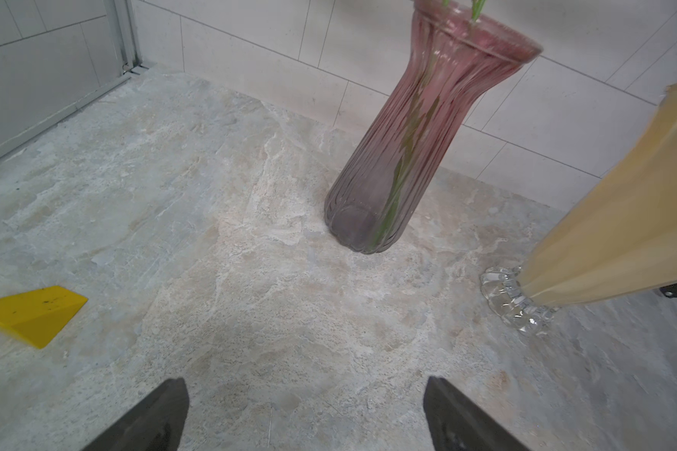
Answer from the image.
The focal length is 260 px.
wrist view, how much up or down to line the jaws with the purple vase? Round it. up: 12 centimetres
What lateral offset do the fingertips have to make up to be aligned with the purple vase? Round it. right: 11 centimetres
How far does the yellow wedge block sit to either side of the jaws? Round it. left: 18 centimetres
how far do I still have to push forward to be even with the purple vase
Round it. 16 centimetres
